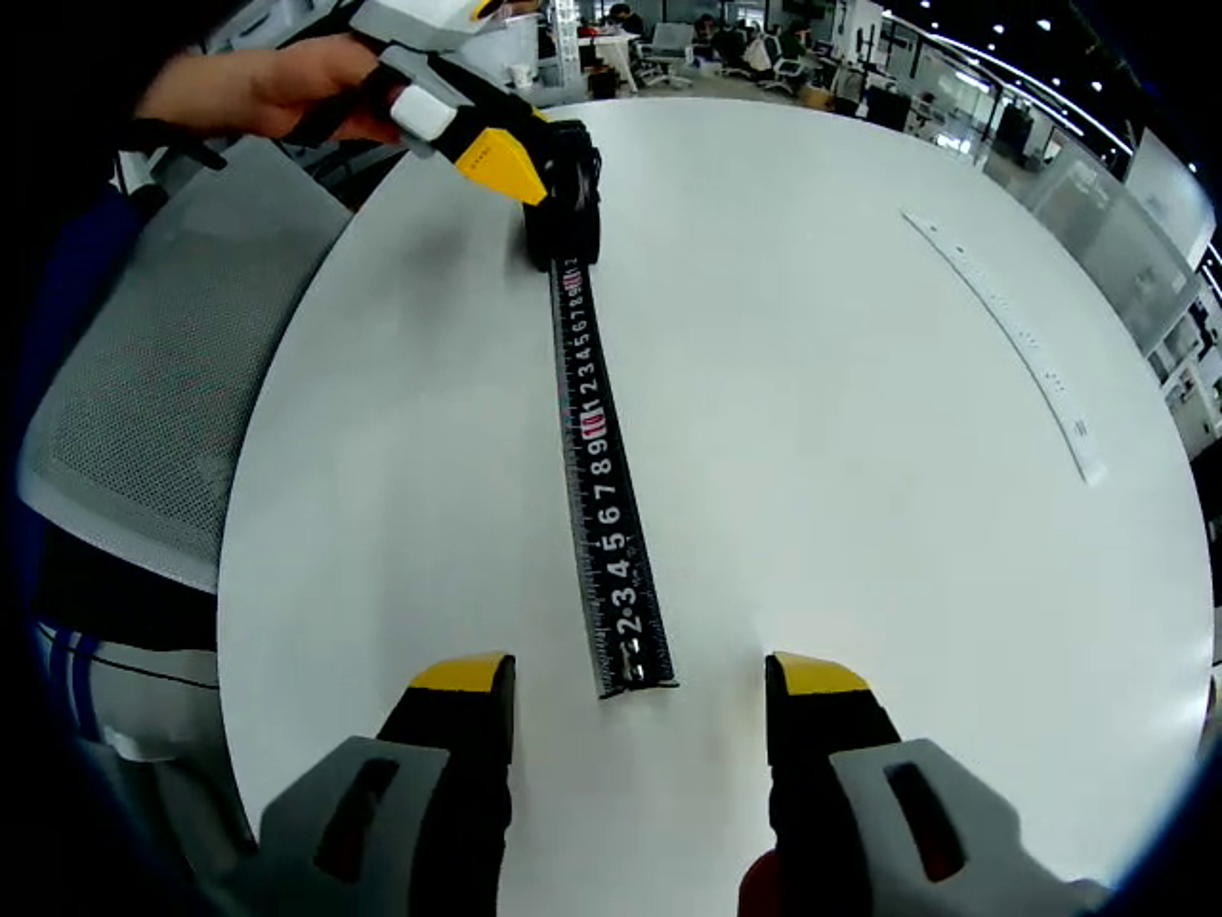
Input: If the robot turns its camera a little to the right, does the white power strip move toward the middle of the view? Return JSON.
Output: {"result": "yes"}
Input: Adding atmospheric haze in post, where far objects fade toward gray, which of the white power strip or the tape measure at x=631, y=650 would keep more of its original color? Return JSON.
Output: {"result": "the tape measure"}
Input: Is the claim 'the tape measure is nearer the camera than the white power strip' true? Return JSON.
Output: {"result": "yes"}
Input: To drag the white power strip away from the tape measure, should I pull it rightward in the picture? Return JSON.
Output: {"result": "yes"}
